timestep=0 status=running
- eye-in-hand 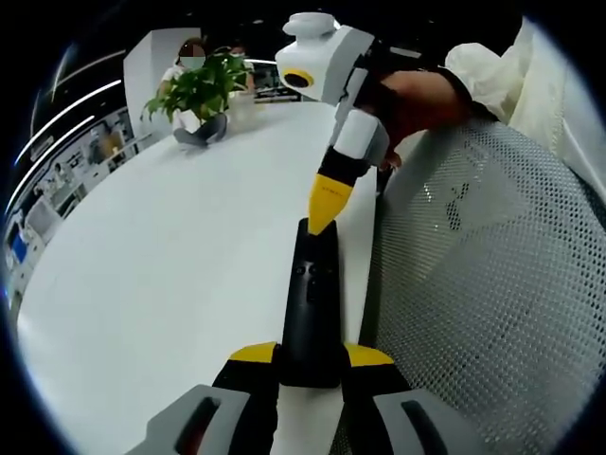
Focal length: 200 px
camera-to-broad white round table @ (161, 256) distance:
18 cm
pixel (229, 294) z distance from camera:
16 cm
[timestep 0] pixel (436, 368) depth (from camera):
9 cm
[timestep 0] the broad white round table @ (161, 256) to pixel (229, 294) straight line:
11 cm
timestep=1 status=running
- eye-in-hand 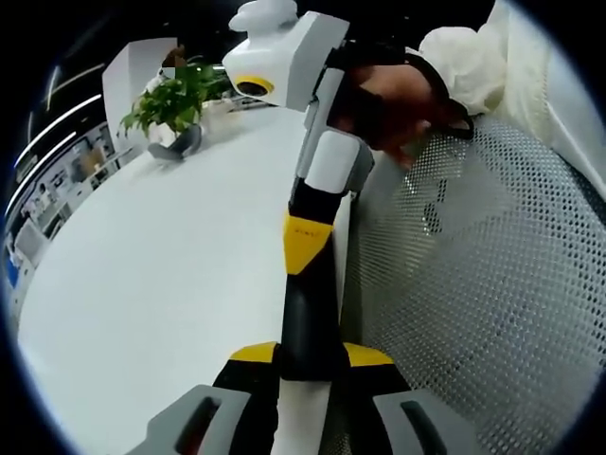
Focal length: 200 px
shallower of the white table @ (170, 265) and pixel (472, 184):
pixel (472, 184)
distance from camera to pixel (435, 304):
10 cm
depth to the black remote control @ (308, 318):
12 cm
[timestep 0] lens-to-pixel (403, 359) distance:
12 cm
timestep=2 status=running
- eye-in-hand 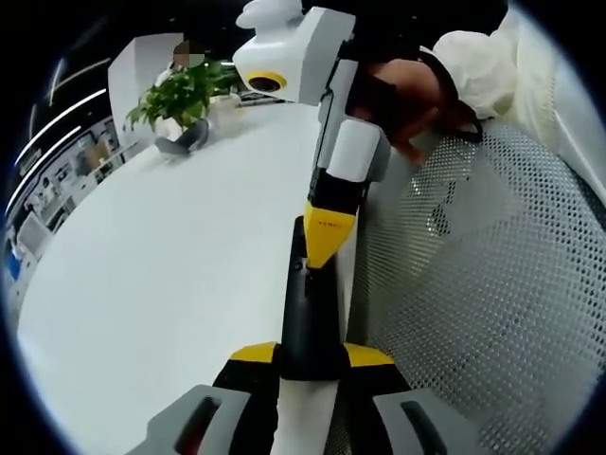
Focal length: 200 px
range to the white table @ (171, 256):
18 cm
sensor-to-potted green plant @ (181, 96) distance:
37 cm
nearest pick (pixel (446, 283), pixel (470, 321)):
pixel (470, 321)
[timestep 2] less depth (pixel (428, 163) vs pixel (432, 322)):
pixel (432, 322)
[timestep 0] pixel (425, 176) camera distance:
17 cm
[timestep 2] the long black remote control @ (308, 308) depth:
13 cm
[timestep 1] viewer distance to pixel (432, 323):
10 cm
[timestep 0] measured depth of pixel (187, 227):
22 cm
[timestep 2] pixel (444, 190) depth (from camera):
12 cm
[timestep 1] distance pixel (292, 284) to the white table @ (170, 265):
15 cm
